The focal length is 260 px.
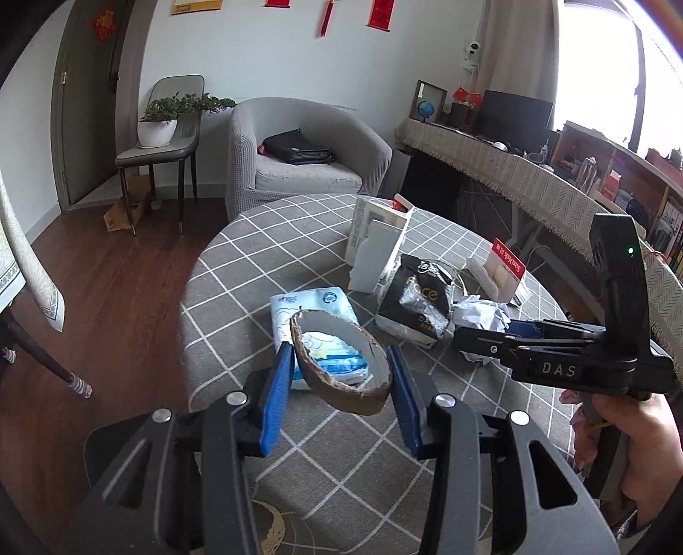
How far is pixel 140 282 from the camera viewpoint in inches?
32.89

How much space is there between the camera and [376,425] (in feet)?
0.468

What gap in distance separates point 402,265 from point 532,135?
1452mm

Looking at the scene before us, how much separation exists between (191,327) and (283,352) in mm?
103

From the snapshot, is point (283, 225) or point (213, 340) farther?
point (283, 225)

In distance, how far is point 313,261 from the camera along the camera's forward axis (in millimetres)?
263

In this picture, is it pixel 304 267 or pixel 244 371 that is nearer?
pixel 244 371

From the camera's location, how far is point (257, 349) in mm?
169

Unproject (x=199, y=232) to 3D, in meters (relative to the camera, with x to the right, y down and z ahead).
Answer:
(-0.710, -0.259, 1.176)

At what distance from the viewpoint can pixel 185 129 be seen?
1073 mm

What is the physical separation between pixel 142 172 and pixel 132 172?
0.301 feet

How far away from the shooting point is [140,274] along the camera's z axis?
0.867 meters

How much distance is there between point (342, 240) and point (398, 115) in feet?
5.288

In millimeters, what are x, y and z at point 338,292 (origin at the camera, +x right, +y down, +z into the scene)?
(-1, 7, 200)

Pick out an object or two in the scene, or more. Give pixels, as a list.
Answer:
- squashed cardboard tube (341,376)

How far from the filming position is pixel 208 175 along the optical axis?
139.6 centimetres

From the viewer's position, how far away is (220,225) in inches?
49.29
